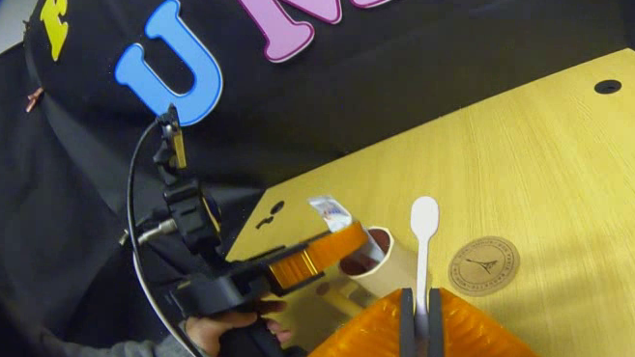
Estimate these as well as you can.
Query: how far is it the point at (503, 338) to the point at (360, 121)
I need it in cm. Answer in a sentence.
Result: It's about 67.9cm.
Query: Which of the point at (360, 121) and the point at (503, 338) is at the greater distance from the camera? Tell me briefly.
Result: Probably the point at (360, 121).
Query: Looking at this photo, what's the depth of the point at (186, 31)? I need it in cm. Answer in a sentence.
Result: The camera is 59.6cm from the point at (186, 31).
